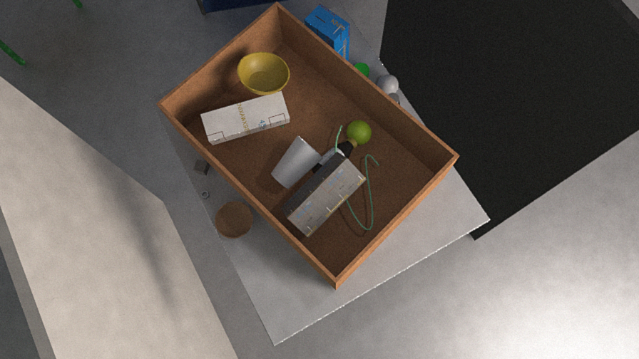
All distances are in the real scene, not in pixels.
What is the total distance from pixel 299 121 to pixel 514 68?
0.55 metres

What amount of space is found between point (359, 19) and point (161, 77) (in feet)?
3.09

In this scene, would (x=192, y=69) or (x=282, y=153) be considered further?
(x=192, y=69)

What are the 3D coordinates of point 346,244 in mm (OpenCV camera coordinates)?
(68, 163, 1223)

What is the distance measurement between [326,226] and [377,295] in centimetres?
76.5

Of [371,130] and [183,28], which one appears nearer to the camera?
[371,130]

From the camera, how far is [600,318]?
184.6 centimetres

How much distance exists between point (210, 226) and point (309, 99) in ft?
2.88

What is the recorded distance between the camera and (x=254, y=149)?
1.31m

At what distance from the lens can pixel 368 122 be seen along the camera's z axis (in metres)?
1.32

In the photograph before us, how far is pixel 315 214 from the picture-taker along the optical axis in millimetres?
1120

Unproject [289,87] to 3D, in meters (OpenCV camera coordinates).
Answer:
(-0.082, -0.254, 1.360)

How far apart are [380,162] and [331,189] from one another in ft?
0.74

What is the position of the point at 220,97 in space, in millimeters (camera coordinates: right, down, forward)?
(-275, -226, 1358)

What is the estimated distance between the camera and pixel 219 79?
50.74 inches

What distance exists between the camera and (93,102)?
2.19 metres

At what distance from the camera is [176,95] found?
119.7 centimetres

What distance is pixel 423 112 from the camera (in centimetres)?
176.6

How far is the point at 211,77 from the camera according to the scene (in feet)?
4.12

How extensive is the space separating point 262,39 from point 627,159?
64.07 inches

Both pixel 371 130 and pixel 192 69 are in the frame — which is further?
pixel 192 69
